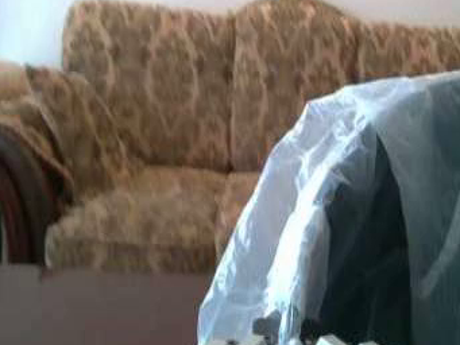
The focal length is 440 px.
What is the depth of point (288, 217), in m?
0.248
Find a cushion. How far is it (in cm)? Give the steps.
Position in the image: (154, 223)
Edge pixels: (60, 219), (215, 219)
Size in the image = 215 - 60 = 155 px
Physical size ~ 49.8 cm
Depth = focal length * physical size / size in the image = 440 * 49.8 / 155 = 141.4 cm
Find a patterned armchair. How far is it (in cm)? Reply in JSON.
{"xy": [130, 155], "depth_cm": 182.0}
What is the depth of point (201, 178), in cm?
179.3
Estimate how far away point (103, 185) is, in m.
1.561
